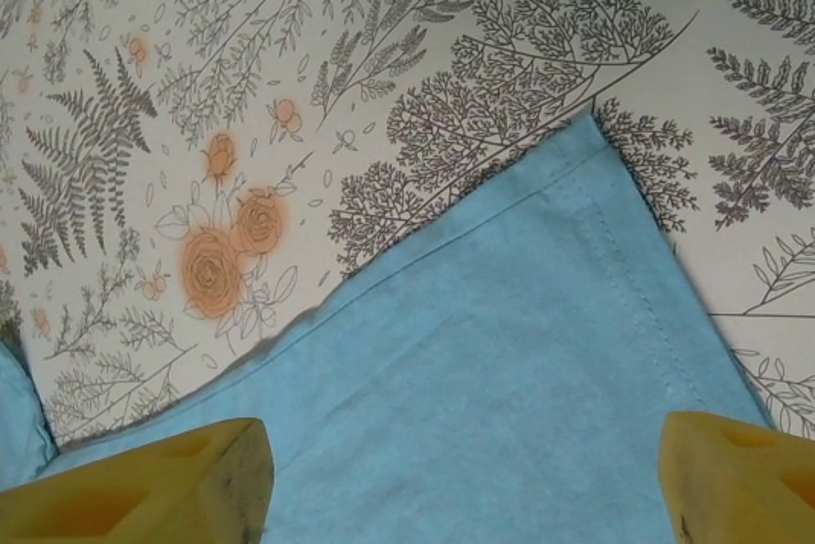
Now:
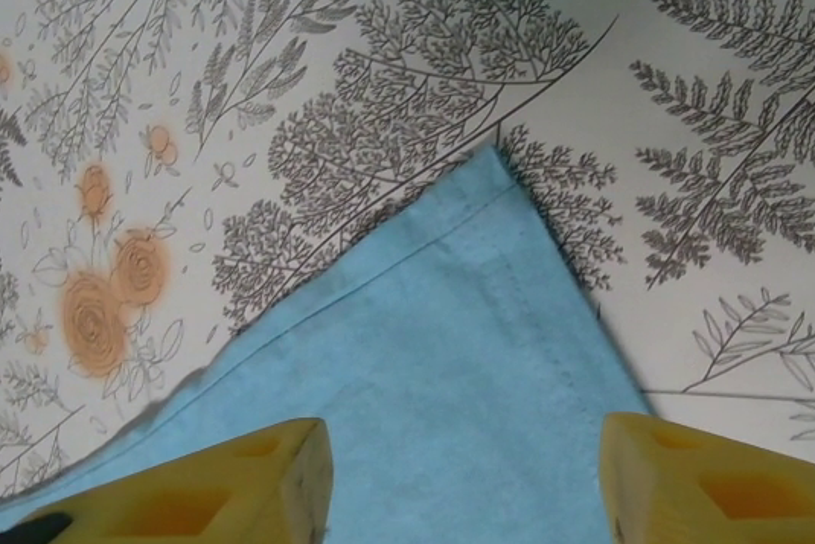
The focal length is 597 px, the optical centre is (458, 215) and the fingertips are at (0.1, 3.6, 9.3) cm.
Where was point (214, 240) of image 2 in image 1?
[331, 196]
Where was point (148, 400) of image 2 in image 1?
[260, 337]
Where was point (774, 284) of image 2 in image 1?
out of view
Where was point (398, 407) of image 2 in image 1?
[495, 334]
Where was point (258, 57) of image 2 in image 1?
[382, 41]
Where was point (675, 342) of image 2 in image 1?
[738, 273]
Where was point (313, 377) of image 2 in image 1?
[419, 310]
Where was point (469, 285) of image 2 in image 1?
[565, 228]
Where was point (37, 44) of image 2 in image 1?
[174, 30]
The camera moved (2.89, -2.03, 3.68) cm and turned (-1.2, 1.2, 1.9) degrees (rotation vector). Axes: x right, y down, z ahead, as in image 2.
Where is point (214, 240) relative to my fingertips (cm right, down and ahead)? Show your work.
In image 1: (331, 196)
Lens distortion: small
Without the rotation = (331, 196) rotated by (1.2, -1.2, -1.9) degrees = (317, 188)
Parallax in x = 317 - 214 = 103 px
Pixels from centre = 317 - 458 = -141 px
Depth = (focal length * move right - pixels from centre * move ahead) / parallax = (597 * 2.89 - (-141) * 3.68) / 103 = (1725.33 - (-518.88)) / 103 = 2244.21 / 103 = 21.8 cm
Right of the camera = (x - centre x) * depth / focal length = (214 - 458) * 21.8 / 597 = -8.9 cm
Down from the camera = (y - centre y) * depth / focal length = (240 - 215) * 21.8 / 597 = 0.9 cm
Offset = (right, down, depth) - fingertips = (-8.9, 0.9, 21.8) - (0.1, 3.6, 9.3) = (-9.0, -2.7, 12.5) cm
If I closed now, would that point be between the fingertips? no
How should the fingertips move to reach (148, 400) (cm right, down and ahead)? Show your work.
In image 1: (260, 337)
Lens distortion: small
Without the rotation = (260, 337) rotated by (1.2, -1.2, -1.9) degrees = (251, 332)
Parallax in x = 251 - 148 = 103 px
Pixels from centre = 251 - 458 = -207 px
Depth = (focal length * move right - pixels from centre * move ahead) / parallax = (597 * 2.89 - (-207) * 3.68) / 103 = (1725.33 - (-761.76)) / 103 = 2487.09 / 103 = 24.1 cm
Right of the camera: about -12.6 cm
Down from the camera: about 7.6 cm
Offset = (right, down, depth) - fingertips = (-12.6, 7.6, 24.1) - (0.1, 3.6, 9.3) = (-12.7, 4.0, 14.8) cm
If I closed now, would that point be between the fingertips? no
